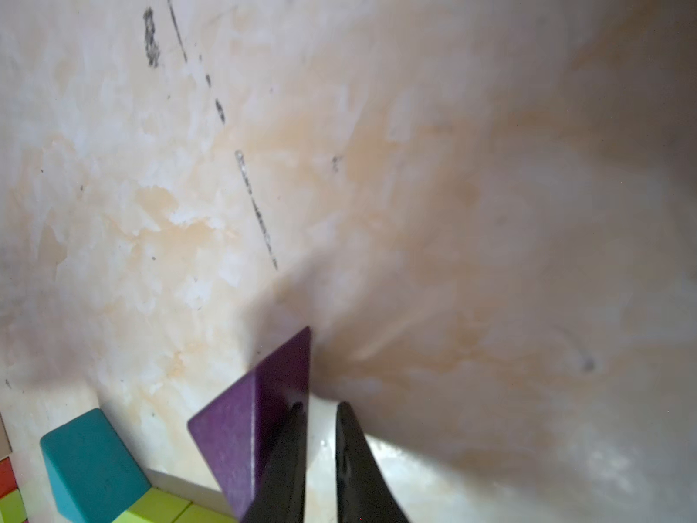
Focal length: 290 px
<question>In the wrist camera's image, what's the vertical gap between the thin dark scratch at column 238, row 153 and the gripper's pointing direction?</question>
<answer>Up: 72 millimetres.</answer>
<question>Which way is the thin dark scratch at column 238, row 153 from the gripper, left or right?</question>
<answer>Left.</answer>
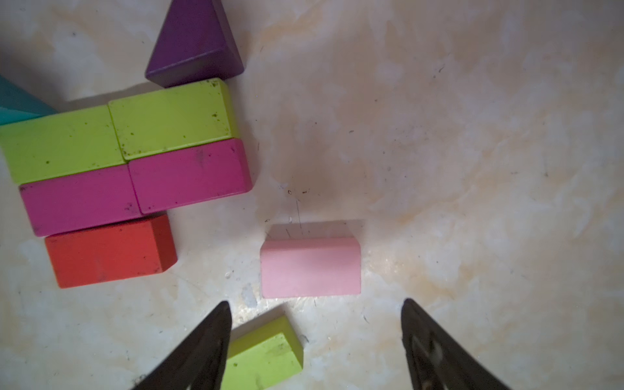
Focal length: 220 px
<question>In the wrist camera's image, what's the vertical gap between the red-orange brick at column 126, row 249 and the gripper's pointing direction?</question>
<answer>Up: 5 millimetres.</answer>
<question>Which way is the red-orange brick at column 126, row 249 from the gripper, left or right?</question>
<answer>Left.</answer>
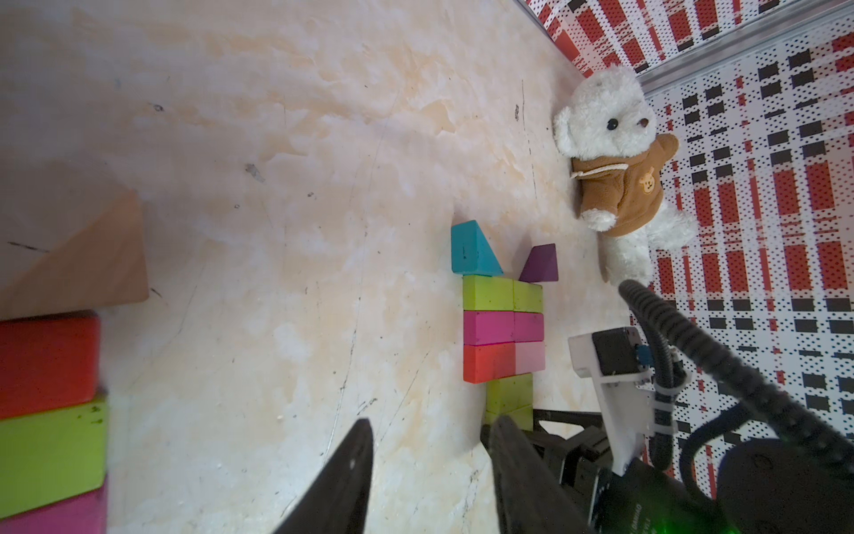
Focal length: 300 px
<question>Which way is the magenta brick at column 487, row 327 from the gripper, left or right?</question>
<answer>Right.</answer>
